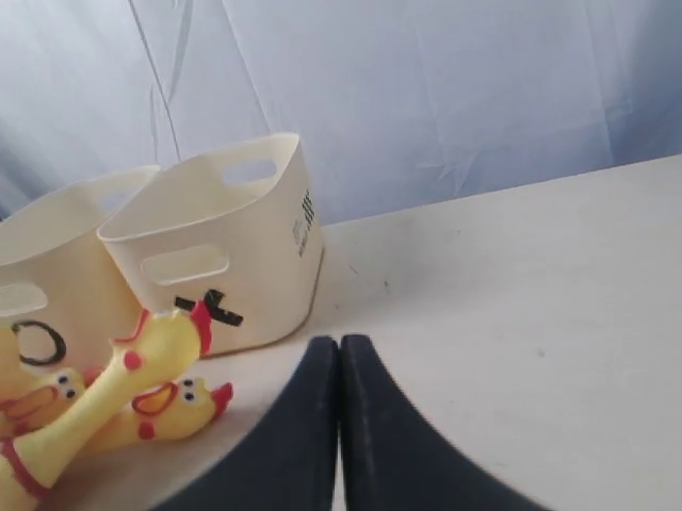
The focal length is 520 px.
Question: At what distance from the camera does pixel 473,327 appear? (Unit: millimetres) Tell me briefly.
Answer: It's about 446 mm away.

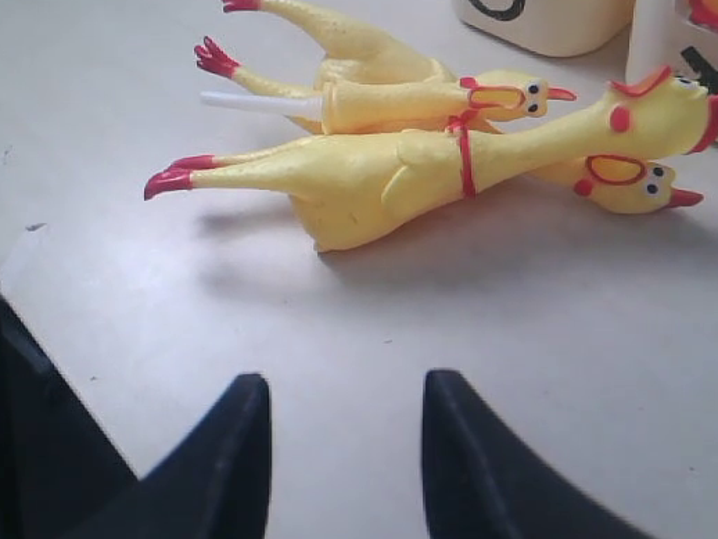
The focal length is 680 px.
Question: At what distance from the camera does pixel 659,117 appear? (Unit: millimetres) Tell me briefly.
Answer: It's about 398 mm away.

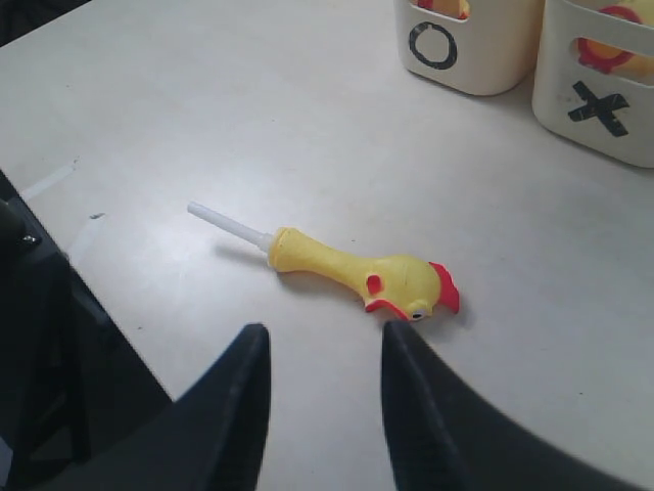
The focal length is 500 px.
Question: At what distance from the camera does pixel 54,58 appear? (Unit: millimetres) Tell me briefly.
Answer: It's about 765 mm away.

